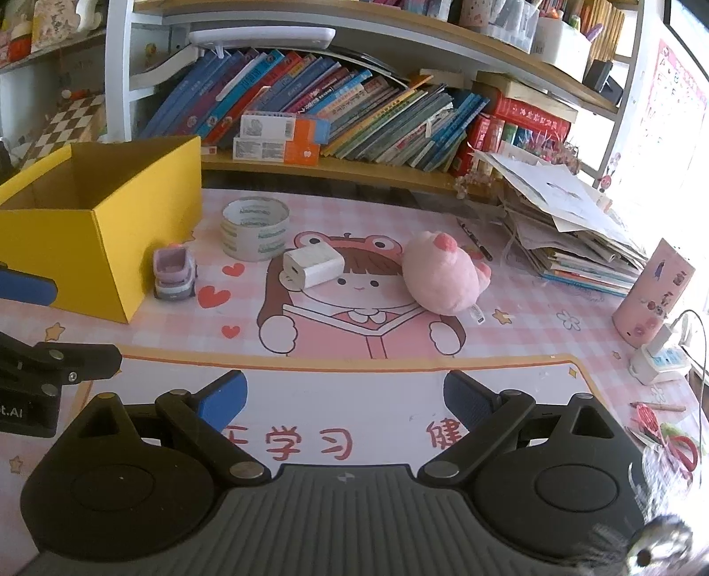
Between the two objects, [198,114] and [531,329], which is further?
[198,114]

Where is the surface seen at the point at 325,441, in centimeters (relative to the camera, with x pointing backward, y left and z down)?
(-21.8, 1.3, 10.4)

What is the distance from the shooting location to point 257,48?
0.433 m

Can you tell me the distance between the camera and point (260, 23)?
502mm

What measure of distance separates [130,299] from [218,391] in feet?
0.725

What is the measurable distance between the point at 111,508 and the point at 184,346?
0.787ft

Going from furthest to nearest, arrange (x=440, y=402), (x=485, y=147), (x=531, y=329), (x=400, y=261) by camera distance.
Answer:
1. (x=485, y=147)
2. (x=400, y=261)
3. (x=531, y=329)
4. (x=440, y=402)

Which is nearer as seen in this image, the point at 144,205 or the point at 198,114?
the point at 144,205

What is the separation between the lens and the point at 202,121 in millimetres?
495

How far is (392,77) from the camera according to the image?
0.466 metres

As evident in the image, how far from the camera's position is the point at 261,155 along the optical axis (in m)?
0.501

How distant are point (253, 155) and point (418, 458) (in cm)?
49.3

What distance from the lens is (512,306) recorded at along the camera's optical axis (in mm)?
377

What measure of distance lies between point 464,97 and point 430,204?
0.249 metres

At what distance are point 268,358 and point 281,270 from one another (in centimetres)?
12.2

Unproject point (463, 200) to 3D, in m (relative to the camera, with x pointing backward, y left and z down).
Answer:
(-0.540, -0.212, -0.166)

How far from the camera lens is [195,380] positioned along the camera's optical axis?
0.235m

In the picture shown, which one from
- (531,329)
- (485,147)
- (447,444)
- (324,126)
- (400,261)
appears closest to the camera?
(447,444)

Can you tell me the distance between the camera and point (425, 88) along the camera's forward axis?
0.502m

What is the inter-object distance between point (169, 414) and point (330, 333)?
0.228m

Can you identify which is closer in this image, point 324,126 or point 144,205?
point 144,205

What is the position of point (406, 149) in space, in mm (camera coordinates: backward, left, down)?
(-570, -118, -272)

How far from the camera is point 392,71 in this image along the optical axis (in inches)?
19.53
